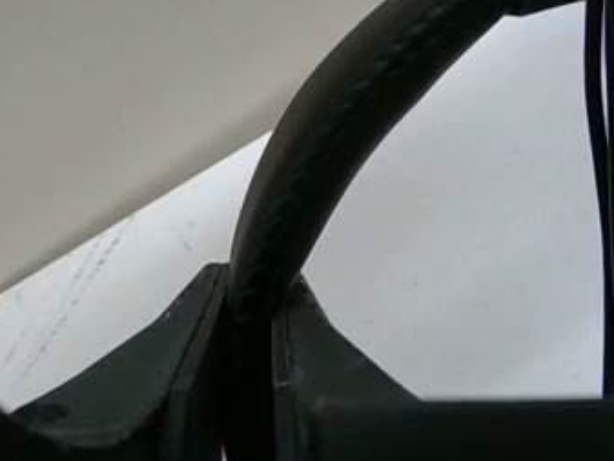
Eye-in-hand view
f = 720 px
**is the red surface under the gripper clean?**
It's white, not red, and has some dark marks.

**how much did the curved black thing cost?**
Can't tell its price from a photo.

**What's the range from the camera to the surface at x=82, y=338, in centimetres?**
Close to 65.9 cm.

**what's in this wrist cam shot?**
A thick, curved black band with a textured inner side runs up from between dark gripper fingers, over a white surface with a beige area at the upper left.

